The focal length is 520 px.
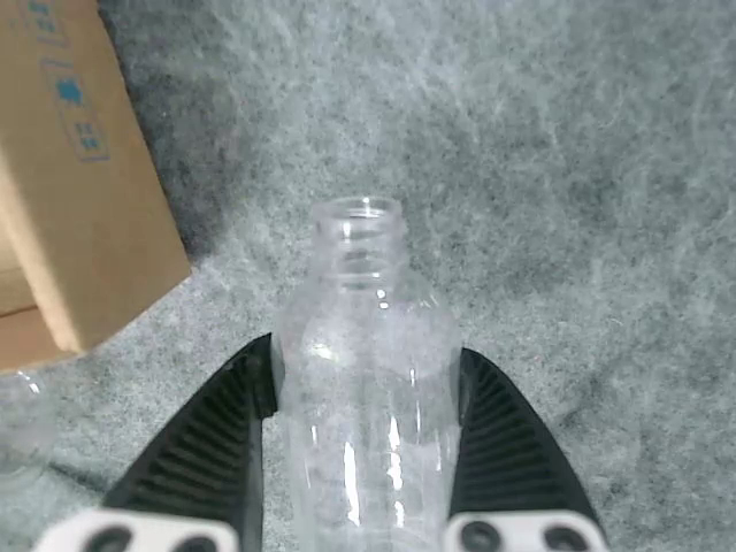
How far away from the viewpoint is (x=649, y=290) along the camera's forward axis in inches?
5.74

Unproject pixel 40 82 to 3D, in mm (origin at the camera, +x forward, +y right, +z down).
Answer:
(97, -60, -36)

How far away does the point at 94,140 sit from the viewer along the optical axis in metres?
0.110

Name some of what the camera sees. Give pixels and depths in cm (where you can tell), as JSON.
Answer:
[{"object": "box", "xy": [81, 208], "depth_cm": 10.0}, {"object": "uncapped clear bottle", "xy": [368, 390]}]

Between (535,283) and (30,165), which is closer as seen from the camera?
(30,165)

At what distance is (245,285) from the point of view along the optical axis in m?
0.150

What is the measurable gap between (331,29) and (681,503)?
0.177m

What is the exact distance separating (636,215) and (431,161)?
0.057 meters

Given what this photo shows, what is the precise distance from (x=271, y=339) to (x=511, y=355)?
7.1 cm

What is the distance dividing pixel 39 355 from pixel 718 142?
163mm

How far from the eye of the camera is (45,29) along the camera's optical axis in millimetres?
102

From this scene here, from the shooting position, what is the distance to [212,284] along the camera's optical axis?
0.492ft

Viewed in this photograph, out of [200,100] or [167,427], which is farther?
[200,100]

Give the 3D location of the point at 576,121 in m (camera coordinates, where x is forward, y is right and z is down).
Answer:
(0.133, 0.054, -0.039)

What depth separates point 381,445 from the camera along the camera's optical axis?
12.8 centimetres

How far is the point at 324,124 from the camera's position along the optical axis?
0.136m

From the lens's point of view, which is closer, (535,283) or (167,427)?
(167,427)

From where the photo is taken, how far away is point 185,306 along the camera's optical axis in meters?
0.152
